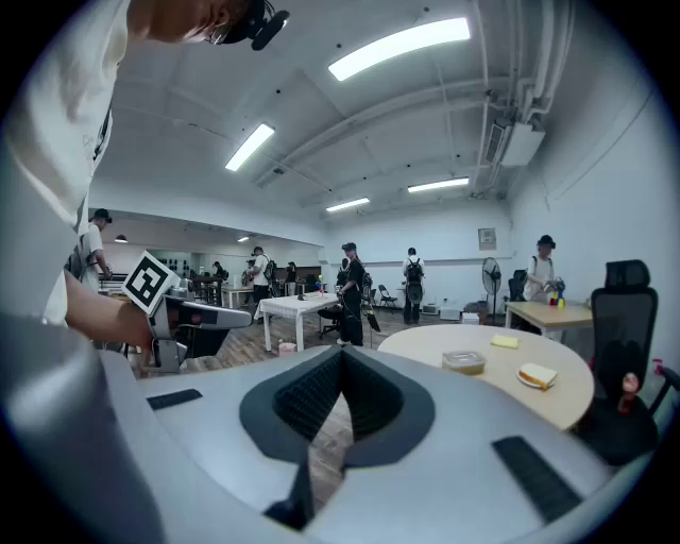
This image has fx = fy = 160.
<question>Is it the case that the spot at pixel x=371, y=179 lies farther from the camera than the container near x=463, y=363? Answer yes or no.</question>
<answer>Yes</answer>
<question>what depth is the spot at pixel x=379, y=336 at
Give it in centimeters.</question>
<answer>266.7 cm</answer>
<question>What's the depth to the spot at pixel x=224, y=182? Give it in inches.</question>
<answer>111.0 in</answer>
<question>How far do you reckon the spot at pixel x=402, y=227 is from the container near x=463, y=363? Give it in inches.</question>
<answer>173.6 in</answer>
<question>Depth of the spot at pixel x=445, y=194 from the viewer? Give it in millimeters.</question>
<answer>3423 mm</answer>
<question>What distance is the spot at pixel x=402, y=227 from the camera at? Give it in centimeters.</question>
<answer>434.5 cm</answer>
